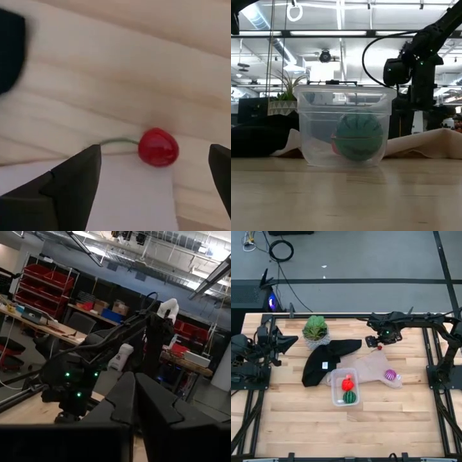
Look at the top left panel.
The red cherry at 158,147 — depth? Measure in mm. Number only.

132

